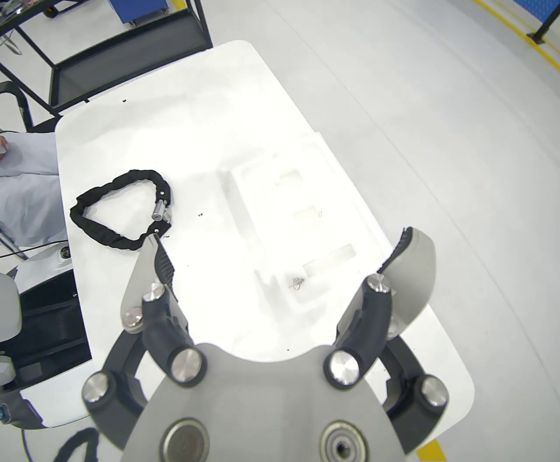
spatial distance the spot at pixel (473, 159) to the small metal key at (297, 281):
54 in
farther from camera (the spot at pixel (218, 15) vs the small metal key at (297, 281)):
The spot at pixel (218, 15)
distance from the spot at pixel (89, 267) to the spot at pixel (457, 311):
52 in
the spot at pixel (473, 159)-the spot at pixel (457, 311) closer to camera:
The spot at pixel (457, 311)
